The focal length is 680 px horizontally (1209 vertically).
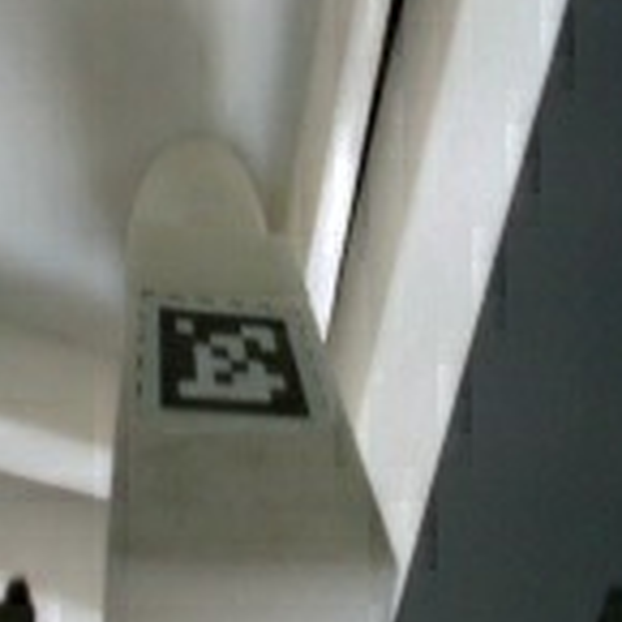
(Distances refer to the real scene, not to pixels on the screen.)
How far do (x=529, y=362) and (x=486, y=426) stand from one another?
0.59 inches

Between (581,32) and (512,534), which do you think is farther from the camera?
(512,534)

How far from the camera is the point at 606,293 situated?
0.612 ft

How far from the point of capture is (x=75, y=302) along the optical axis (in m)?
0.158

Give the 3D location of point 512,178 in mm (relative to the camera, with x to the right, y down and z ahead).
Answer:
(41, -15, 139)

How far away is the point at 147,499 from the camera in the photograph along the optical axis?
7.3 cm

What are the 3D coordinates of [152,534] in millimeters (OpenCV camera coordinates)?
(-16, 13, 70)

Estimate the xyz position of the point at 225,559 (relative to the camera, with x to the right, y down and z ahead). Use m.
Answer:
(-0.009, 0.014, 0.070)

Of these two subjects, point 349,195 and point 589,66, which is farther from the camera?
point 589,66

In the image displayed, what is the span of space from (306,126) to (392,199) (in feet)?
0.083

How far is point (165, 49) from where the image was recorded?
150mm

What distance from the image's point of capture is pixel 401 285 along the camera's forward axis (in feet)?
0.462

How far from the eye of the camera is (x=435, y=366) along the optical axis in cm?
14.6

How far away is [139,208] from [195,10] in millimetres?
28

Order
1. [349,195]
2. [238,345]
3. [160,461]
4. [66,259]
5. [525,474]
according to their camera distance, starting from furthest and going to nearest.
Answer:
[525,474] > [66,259] > [349,195] > [238,345] > [160,461]

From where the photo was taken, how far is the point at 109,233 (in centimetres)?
15.7

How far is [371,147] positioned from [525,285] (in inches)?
2.28

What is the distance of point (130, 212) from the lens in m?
0.157

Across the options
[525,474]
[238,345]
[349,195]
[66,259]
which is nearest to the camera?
[238,345]

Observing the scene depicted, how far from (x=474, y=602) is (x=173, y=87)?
120mm

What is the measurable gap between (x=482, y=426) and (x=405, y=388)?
5.1cm

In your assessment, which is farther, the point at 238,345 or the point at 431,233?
the point at 431,233

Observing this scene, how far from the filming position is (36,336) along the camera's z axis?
15.3 centimetres
